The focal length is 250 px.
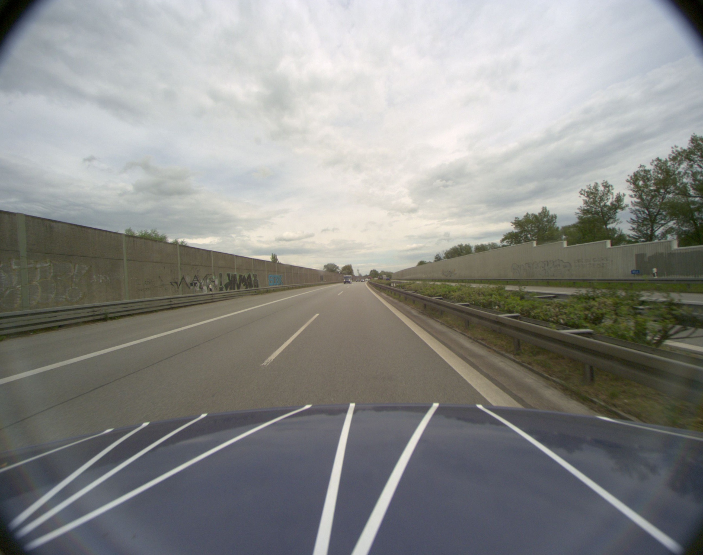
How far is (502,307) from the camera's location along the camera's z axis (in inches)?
229

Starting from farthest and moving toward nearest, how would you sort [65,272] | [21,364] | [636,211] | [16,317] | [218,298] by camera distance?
1. [636,211]
2. [218,298]
3. [65,272]
4. [16,317]
5. [21,364]

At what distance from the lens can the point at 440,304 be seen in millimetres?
8361

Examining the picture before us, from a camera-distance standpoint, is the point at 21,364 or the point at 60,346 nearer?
the point at 21,364

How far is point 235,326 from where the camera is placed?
29.5ft

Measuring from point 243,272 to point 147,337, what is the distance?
19926 millimetres

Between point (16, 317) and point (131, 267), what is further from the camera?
point (131, 267)

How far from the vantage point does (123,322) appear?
1050 centimetres

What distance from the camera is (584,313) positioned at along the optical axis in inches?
172

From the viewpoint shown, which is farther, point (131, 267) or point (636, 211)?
point (636, 211)

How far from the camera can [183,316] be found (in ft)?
39.1

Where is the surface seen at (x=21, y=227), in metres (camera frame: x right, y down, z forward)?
(-12.19, -1.95, 9.09)

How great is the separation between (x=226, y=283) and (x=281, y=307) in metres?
11.3

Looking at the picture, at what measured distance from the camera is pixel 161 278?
1547 cm

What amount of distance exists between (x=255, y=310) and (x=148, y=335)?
579 centimetres

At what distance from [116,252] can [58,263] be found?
2665 mm

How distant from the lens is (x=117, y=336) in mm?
7752

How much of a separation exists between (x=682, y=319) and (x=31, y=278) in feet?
57.9

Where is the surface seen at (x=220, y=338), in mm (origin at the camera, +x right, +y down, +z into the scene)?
(-3856, 1706, 7172)

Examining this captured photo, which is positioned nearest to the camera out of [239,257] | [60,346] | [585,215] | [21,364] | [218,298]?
[21,364]

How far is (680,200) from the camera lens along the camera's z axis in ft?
108

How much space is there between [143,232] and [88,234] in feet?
103

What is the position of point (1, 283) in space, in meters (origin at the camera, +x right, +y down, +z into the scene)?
(-12.16, 0.12, 8.55)
